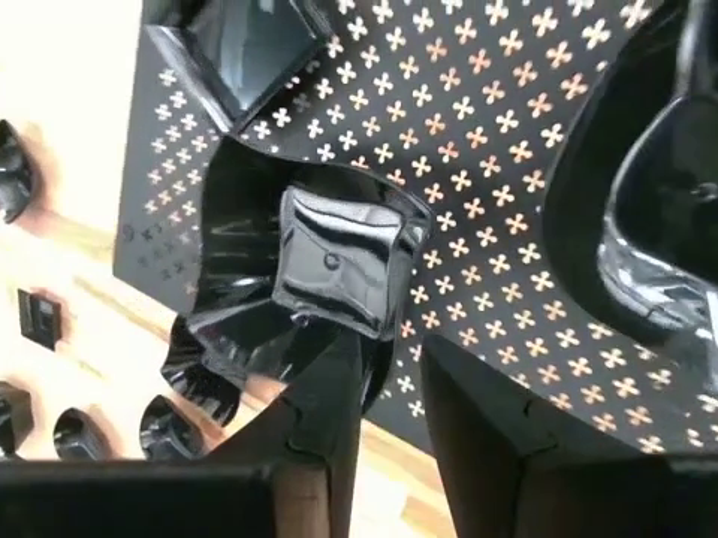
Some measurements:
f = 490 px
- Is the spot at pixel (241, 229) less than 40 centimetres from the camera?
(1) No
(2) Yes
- (2)
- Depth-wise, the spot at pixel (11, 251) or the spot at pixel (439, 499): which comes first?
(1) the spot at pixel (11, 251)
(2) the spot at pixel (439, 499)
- (2)
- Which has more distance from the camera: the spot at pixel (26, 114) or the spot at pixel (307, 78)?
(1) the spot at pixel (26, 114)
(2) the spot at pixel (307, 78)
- (1)
